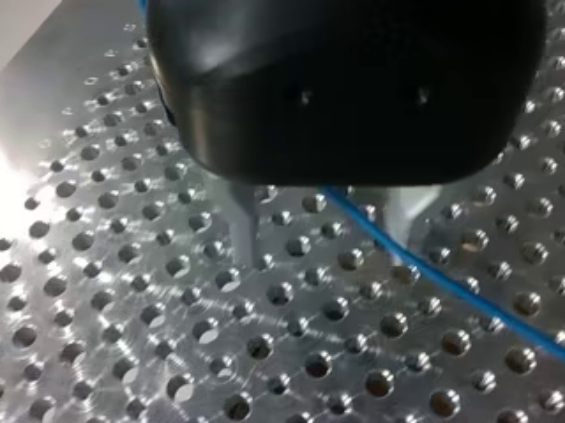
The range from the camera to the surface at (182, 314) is 18.7 cm.
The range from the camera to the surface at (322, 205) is 20.7 cm.
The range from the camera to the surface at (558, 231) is 19.2 cm.
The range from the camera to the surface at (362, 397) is 16.6 cm.
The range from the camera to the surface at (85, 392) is 17.4 cm.
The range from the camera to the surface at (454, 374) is 16.7 cm.
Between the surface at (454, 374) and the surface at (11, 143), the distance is 20.5 cm.
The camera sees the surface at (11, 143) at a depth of 24.0 cm.
